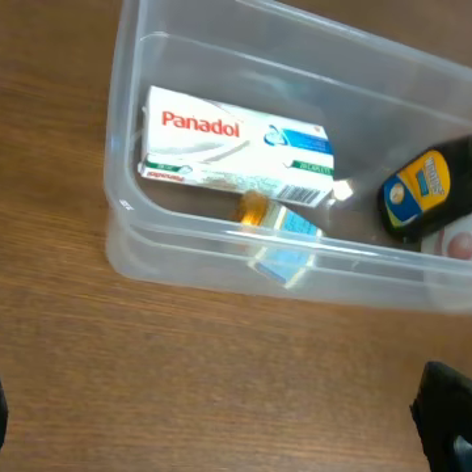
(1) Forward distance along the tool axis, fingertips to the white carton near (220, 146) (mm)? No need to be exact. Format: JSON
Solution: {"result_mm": 176}
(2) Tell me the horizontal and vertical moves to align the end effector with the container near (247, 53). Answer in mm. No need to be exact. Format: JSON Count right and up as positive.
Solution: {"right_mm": 18, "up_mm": 60}
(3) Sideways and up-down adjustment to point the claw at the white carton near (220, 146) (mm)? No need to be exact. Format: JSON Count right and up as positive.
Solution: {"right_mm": 3, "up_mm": 10}
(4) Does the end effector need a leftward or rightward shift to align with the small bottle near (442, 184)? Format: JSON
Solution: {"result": "right"}
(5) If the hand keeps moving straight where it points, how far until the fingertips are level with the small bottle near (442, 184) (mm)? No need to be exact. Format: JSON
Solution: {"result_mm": 184}
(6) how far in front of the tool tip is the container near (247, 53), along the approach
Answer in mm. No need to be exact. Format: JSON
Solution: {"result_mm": 185}
